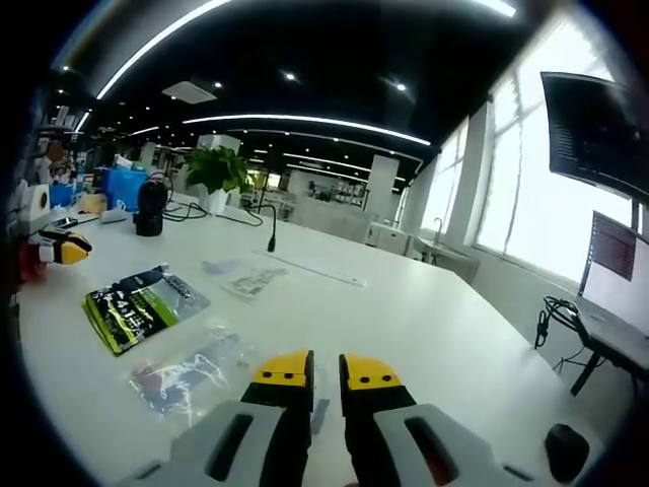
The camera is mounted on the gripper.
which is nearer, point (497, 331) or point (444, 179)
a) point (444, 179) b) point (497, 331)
b)
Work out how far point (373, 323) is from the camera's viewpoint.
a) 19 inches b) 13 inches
b)
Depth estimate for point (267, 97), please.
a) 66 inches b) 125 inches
b)
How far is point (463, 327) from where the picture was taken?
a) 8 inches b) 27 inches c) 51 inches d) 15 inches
d)
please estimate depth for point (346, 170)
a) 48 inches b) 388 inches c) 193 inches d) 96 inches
c)
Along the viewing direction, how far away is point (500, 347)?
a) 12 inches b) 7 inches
a)
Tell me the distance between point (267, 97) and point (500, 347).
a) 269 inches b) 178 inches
b)
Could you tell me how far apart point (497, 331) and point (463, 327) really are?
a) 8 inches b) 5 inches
b)
